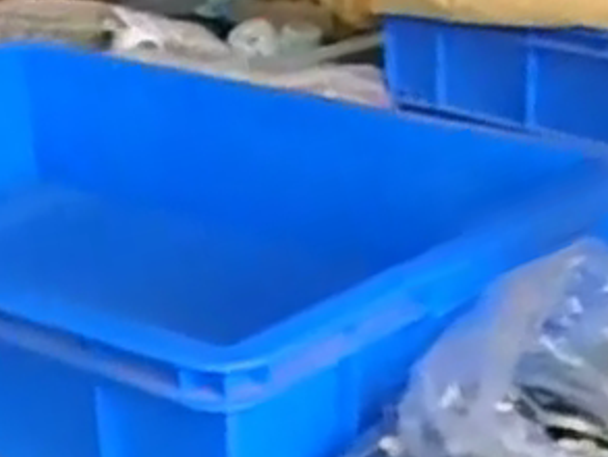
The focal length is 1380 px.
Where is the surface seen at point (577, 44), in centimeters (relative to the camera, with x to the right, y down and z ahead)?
(24.8, -16.8, 123.8)

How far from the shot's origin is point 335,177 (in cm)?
103.7

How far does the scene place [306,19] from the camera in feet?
5.896

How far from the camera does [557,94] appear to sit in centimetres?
128.6

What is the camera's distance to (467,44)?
4.497ft

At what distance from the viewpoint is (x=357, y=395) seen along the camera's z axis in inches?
26.53

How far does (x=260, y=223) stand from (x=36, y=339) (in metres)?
0.384

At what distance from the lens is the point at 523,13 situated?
1.265 metres

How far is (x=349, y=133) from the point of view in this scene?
1046mm

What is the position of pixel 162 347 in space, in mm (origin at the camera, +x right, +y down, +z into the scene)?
(-61, 52, 612)

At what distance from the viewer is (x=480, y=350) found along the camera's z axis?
2.119 feet

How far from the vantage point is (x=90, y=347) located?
0.624 m

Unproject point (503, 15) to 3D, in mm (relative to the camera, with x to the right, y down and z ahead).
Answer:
(185, -199, 1278)
